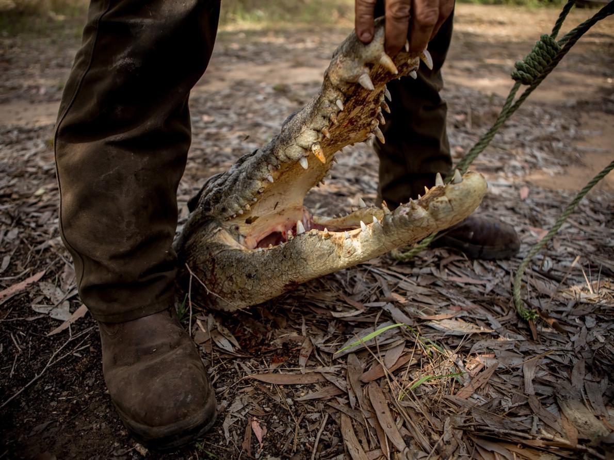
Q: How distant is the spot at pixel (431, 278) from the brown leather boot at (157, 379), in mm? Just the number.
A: 418
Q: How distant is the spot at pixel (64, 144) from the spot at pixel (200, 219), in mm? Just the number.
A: 195
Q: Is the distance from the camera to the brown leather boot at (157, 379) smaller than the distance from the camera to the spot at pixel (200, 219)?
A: Yes.
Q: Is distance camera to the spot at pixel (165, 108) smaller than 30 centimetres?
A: No.
